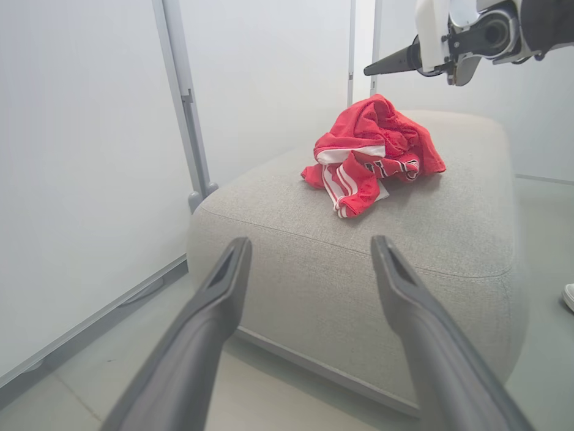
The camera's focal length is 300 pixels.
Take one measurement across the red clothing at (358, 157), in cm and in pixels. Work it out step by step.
Real size ≈ 19.5 cm
Edge pixels: (308, 183), (420, 126)
Apparent size = √((420 - 308)² + (183 - 126)²) = 126 px
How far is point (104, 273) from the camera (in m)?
0.637
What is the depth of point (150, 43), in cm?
61.8
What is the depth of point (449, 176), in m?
0.516
